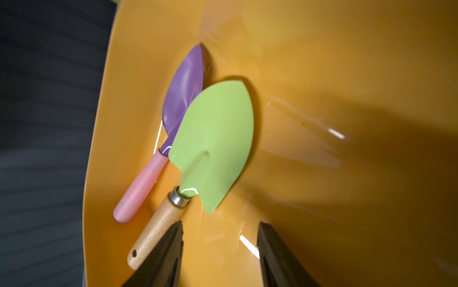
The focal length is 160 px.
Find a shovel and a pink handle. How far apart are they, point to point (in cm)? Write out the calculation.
Shovel: at (185, 88), depth: about 15.1 cm
Pink handle: at (136, 194), depth: about 19.2 cm
Difference in the image plane: about 12.6 cm
Depth difference = 19.2 - 15.1 = 4.1 cm
Straight-line distance = sqrt(difference in the image plane^2 + depth difference^2) = sqrt(12.6^2 + 4.1^2) = 13.3 cm
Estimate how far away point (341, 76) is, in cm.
7.4
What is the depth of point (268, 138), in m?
0.10
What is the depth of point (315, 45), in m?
0.08
